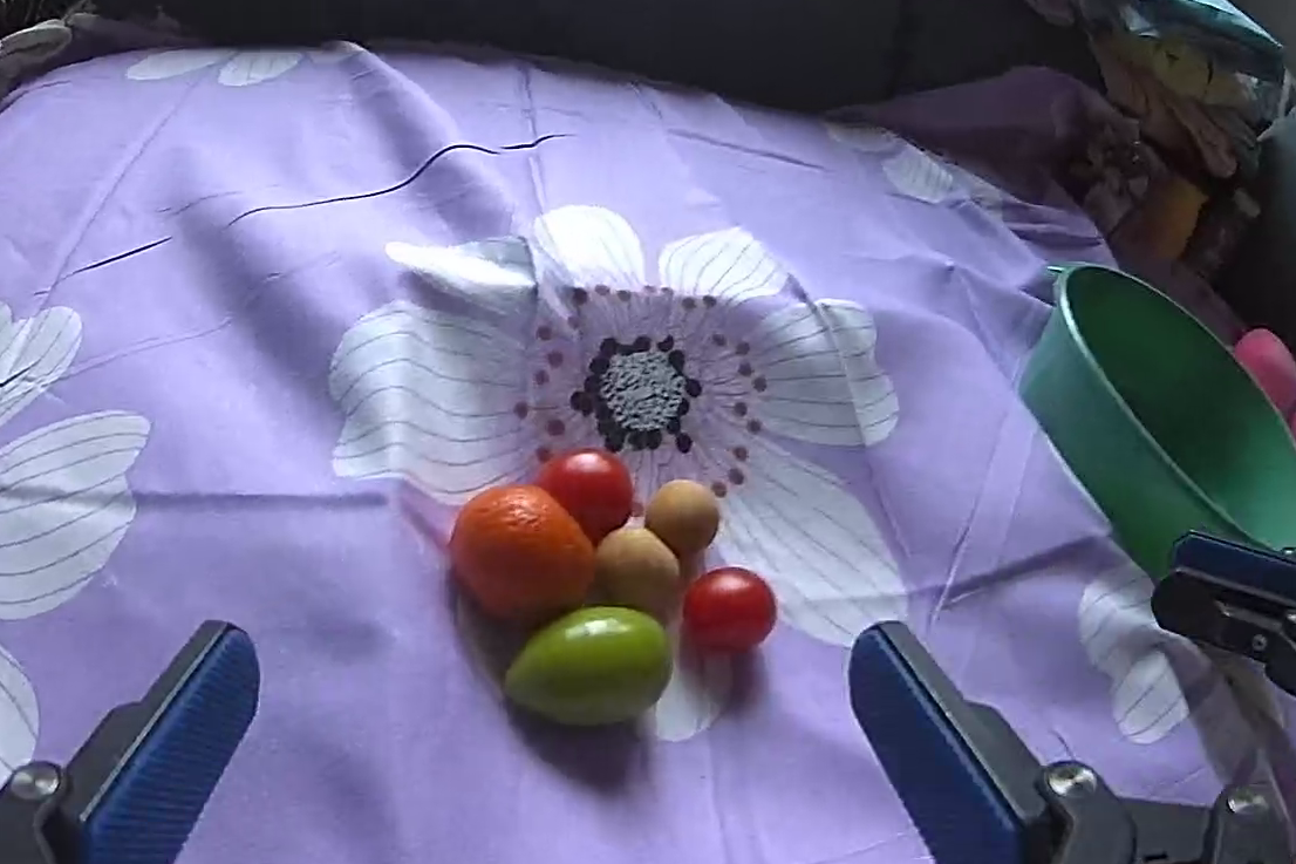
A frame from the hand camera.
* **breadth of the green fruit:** 0.042 metres.
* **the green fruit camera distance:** 0.177 metres.
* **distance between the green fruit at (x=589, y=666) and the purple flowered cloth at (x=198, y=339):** 0.195 metres.
